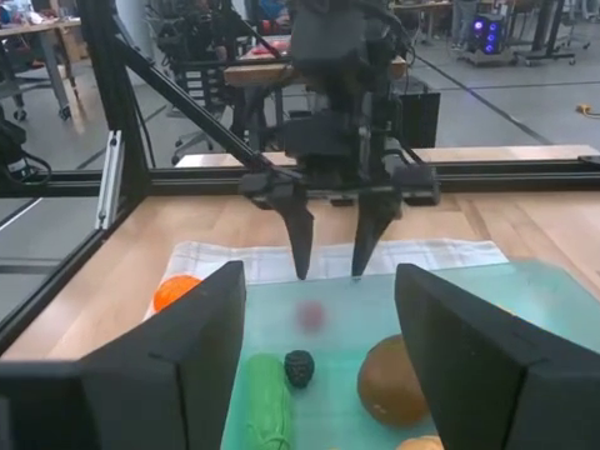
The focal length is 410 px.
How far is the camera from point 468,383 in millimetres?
74

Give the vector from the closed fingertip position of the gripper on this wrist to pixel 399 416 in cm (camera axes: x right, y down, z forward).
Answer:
(5.7, 10.2, 14.7)

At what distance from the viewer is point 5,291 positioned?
1.816 m

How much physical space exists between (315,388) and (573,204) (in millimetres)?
450

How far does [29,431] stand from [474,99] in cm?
470.3

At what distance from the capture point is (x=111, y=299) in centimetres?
41.8

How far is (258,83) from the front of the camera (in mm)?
1783

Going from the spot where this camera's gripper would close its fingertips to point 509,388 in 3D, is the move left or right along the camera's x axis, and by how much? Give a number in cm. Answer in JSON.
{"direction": "right", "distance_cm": 2.7}

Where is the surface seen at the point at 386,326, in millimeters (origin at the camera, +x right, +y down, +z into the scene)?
(71, 84, 338)

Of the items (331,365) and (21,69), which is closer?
(331,365)

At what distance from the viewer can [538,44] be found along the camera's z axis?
5.048 meters

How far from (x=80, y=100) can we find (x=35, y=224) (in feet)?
9.266

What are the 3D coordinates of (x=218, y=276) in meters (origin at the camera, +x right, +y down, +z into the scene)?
(-0.020, 0.012, 0.096)

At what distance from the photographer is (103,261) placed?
0.482 metres

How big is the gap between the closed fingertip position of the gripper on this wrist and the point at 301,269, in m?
0.268

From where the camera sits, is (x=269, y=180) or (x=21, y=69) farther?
(x=21, y=69)

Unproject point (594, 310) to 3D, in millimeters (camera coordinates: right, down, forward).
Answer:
(199, 58, 282)

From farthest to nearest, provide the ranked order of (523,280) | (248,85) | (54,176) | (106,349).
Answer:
(248,85), (54,176), (523,280), (106,349)

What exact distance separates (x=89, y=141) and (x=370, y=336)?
3.672 meters

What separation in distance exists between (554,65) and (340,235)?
610.8cm

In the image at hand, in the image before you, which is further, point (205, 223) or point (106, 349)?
point (205, 223)

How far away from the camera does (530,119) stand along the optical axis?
355.6 centimetres

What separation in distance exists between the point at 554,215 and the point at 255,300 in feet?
1.378

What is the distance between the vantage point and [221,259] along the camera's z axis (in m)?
0.464

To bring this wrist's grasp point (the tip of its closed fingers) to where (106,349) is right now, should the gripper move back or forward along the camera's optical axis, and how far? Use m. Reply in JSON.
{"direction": "back", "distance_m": 0.048}

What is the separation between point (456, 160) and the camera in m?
0.657

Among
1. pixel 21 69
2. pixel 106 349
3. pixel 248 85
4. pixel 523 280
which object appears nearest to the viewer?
pixel 106 349
